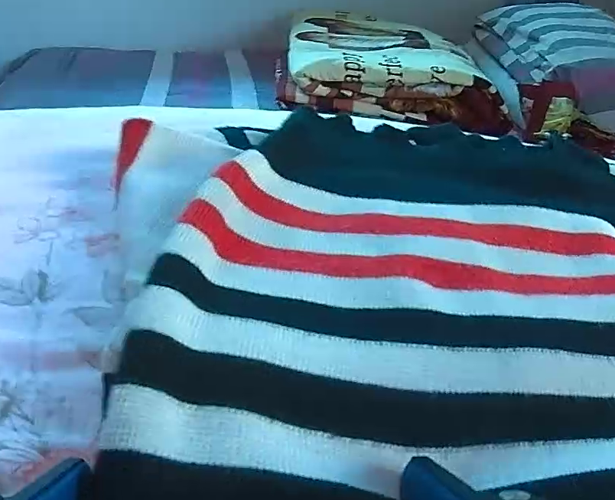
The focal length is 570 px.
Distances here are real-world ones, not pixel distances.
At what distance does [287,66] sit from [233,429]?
1.16 m

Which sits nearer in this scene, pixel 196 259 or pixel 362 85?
pixel 196 259

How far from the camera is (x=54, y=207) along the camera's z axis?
0.27 meters

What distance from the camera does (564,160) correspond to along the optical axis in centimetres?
36.9

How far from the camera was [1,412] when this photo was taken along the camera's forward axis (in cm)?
16.5

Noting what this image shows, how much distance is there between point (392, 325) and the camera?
21.0 centimetres

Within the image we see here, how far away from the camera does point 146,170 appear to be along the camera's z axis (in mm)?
279

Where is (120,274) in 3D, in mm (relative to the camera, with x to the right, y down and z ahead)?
(-79, 9, 234)

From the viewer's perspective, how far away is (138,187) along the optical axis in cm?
26.8

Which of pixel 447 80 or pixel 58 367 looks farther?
pixel 447 80

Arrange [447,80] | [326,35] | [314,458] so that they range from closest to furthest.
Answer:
[314,458]
[447,80]
[326,35]

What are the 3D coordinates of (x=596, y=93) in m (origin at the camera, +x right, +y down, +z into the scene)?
(0.687, -0.389, 1.200)

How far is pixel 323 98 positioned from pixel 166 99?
359mm

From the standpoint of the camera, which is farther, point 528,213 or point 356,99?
point 356,99

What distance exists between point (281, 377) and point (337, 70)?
3.487 feet

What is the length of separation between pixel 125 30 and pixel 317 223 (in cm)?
160.6

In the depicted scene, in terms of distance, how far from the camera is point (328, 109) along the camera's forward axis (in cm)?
118.4

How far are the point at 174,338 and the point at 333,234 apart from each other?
0.10m

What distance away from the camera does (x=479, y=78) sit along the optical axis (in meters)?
1.16

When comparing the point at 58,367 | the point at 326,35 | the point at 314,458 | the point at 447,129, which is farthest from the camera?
the point at 326,35

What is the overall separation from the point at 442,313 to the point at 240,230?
0.297 feet

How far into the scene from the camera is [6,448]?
0.15m

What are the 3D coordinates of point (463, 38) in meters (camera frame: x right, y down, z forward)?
(0.516, -0.700, 1.738)
